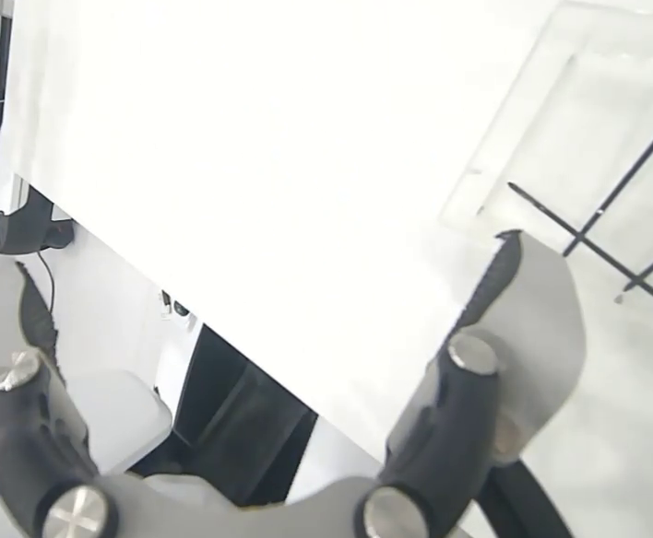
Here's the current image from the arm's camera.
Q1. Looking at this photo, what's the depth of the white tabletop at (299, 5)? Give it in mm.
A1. 276

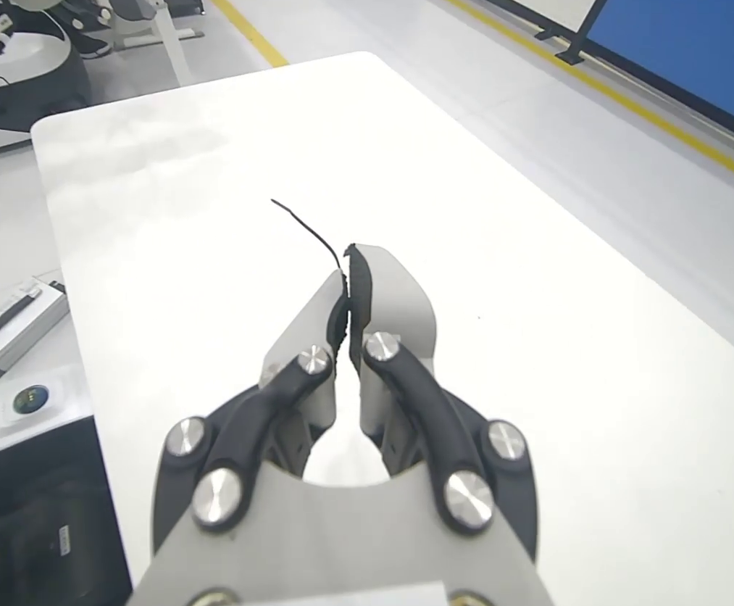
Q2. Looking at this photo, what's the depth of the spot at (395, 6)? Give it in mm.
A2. 1988

